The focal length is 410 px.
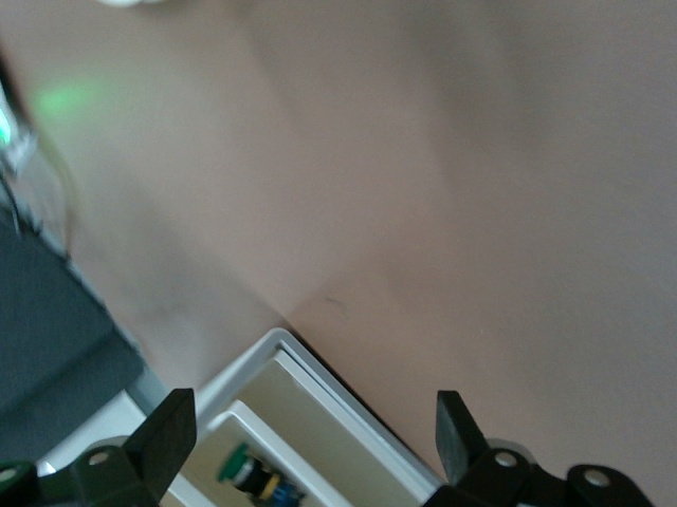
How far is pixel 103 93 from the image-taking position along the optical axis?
350 millimetres

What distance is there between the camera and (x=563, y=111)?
0.596 feet

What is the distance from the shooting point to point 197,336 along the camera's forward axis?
1.738 feet

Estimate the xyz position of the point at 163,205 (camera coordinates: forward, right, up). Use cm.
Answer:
(39.8, -17.4, 5.1)

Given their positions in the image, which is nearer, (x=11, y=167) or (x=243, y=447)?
(x=243, y=447)

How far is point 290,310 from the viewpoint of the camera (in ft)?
1.257

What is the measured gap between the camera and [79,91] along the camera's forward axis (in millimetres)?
367

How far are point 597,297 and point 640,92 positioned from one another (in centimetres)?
10.6

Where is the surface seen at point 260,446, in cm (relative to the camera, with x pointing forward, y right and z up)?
(36.7, -7.3, -16.9)

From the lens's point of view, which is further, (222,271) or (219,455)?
(222,271)

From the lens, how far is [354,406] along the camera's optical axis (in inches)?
15.70

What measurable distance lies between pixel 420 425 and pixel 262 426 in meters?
0.143

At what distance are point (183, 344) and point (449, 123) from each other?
0.492 m

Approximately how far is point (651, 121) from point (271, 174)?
0.222 m

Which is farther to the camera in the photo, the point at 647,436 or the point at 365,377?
the point at 365,377

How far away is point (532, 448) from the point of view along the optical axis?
1.027ft

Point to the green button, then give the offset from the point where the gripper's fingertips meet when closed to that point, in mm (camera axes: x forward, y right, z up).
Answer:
(249, 474), offset (210, -75, -137)

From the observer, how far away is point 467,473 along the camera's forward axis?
0.100 m
